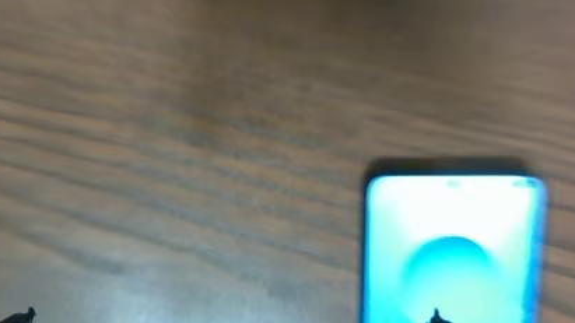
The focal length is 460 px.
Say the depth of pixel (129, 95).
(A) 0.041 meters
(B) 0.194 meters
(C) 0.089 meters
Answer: B
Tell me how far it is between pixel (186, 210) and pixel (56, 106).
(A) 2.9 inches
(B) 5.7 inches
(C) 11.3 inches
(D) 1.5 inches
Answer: A
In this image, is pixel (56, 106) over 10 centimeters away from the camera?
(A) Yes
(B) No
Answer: A
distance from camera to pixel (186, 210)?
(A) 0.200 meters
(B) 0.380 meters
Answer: A
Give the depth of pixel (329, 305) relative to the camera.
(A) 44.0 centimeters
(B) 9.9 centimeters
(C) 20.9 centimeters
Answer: C
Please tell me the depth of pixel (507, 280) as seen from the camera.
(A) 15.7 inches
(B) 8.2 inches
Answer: B
